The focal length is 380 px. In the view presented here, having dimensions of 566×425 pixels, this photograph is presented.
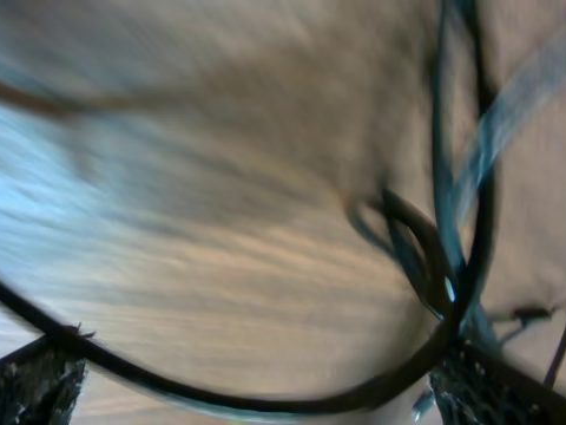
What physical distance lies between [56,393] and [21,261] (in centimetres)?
5.4

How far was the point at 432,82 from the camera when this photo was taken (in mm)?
121

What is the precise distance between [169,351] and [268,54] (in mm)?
145

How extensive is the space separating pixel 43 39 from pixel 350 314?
0.616ft

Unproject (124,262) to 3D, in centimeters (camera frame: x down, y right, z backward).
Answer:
(1.8, -5.5, -13.1)

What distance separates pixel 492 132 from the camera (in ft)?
0.48

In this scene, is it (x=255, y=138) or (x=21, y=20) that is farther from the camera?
(x=255, y=138)

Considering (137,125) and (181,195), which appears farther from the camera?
(181,195)

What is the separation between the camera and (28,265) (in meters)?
0.12

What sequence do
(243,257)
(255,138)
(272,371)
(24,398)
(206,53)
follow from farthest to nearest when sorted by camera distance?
(272,371) > (243,257) > (255,138) > (206,53) > (24,398)

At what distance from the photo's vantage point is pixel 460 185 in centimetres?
16.3

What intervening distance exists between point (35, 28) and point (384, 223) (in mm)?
136

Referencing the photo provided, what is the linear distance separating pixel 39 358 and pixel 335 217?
0.352 ft

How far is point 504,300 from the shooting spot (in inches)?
10.86

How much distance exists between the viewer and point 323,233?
15.6 cm

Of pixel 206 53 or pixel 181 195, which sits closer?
pixel 206 53

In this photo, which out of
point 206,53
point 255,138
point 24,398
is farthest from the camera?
point 255,138

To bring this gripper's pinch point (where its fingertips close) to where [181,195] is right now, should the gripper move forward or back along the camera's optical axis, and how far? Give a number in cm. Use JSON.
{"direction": "forward", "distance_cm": 2.4}

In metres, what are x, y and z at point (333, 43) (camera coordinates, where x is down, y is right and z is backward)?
(-0.044, 0.013, -0.101)

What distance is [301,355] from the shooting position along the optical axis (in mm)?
232

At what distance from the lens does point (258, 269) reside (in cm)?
15.9

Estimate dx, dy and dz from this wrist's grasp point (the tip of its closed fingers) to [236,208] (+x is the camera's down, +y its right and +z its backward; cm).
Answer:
(-3.5, -1.0, -3.5)

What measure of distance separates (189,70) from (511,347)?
39.8cm

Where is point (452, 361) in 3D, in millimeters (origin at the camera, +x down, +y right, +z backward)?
(33, 38, -87)

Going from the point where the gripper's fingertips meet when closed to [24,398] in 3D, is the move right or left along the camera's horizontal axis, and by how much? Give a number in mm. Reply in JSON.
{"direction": "left", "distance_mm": 43}

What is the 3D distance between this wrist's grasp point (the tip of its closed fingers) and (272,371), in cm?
15.4

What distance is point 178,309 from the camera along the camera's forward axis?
160 millimetres
